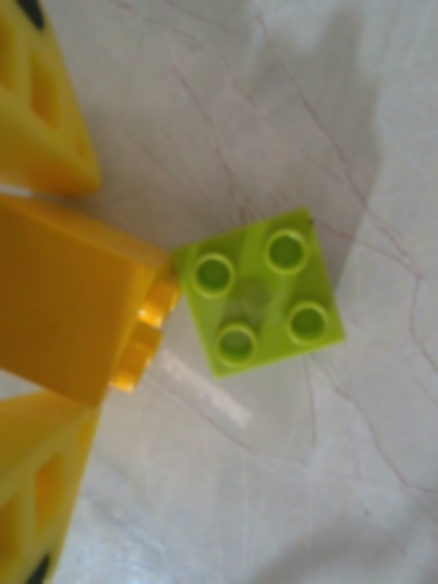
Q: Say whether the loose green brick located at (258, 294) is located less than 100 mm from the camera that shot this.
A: yes
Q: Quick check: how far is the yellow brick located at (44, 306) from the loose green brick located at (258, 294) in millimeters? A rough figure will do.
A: 43 mm
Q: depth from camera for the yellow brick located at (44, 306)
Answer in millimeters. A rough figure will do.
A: 69 mm
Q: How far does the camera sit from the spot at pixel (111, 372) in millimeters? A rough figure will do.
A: 71 mm
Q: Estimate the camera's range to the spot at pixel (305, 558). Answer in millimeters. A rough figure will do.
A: 111 mm
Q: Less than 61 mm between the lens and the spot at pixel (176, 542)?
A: no
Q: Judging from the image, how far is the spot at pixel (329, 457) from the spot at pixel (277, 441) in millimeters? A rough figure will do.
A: 16 mm
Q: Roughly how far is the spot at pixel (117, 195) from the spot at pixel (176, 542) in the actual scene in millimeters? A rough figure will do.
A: 108 mm
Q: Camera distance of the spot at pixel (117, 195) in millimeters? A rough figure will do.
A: 96 mm
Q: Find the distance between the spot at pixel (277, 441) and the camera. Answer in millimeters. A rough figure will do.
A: 105 mm
